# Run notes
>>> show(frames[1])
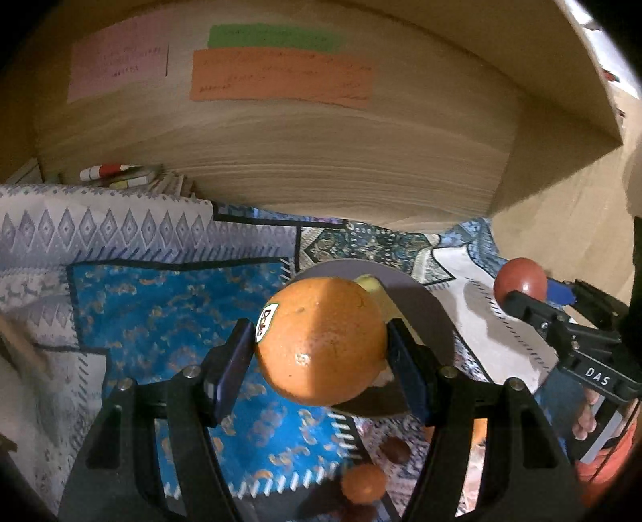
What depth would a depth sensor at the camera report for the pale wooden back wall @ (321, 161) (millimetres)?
289
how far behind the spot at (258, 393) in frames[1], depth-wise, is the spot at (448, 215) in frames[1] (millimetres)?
217
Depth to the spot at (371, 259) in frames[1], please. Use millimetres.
368
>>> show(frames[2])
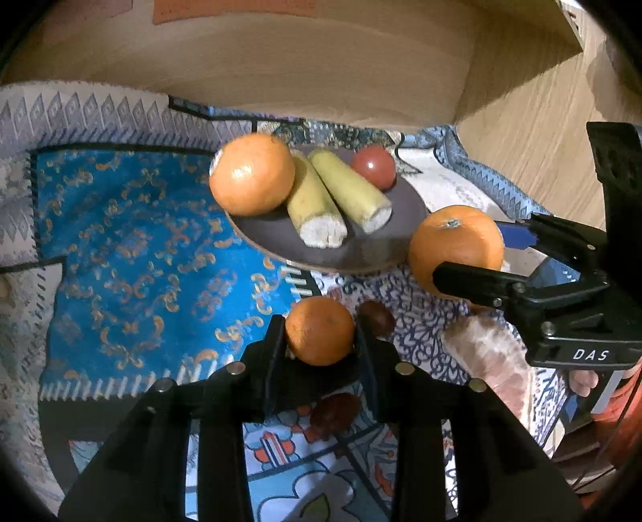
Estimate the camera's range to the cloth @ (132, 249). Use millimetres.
160
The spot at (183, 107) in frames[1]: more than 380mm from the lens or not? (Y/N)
N
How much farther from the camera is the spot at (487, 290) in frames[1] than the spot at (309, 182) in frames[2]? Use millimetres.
138
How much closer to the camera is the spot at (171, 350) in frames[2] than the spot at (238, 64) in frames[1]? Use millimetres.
66
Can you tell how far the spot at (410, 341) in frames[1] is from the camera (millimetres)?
92
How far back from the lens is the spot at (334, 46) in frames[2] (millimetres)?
242
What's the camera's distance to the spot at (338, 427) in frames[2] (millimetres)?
100
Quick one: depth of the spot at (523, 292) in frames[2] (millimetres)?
82
